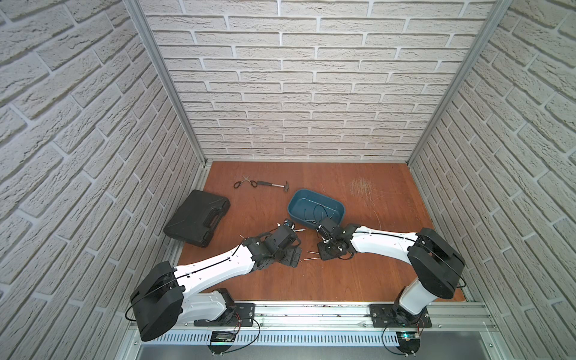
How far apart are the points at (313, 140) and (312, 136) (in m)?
0.02
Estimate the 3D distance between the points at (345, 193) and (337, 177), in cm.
11.1
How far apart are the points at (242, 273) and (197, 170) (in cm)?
85.8
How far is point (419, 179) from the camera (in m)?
1.20
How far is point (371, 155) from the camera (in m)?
1.25
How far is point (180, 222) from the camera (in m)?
0.92
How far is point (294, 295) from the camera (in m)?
0.80
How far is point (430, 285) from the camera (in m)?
0.48
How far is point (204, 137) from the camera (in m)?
1.15
